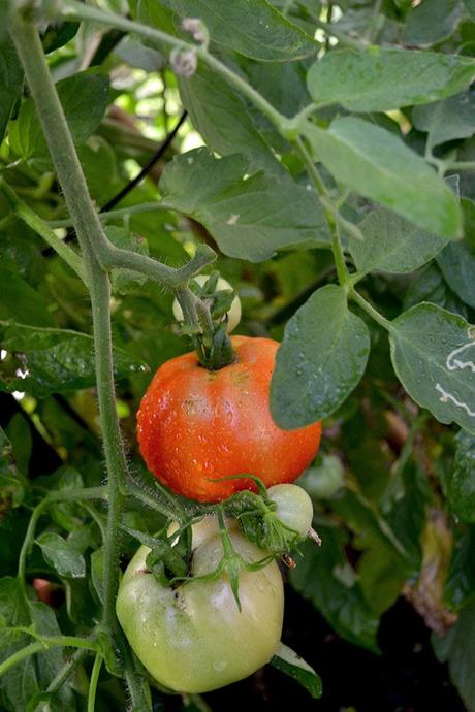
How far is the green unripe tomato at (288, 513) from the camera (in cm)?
41.9
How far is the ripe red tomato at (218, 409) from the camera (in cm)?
46.5
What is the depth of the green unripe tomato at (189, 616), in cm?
41.0
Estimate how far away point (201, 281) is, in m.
0.530
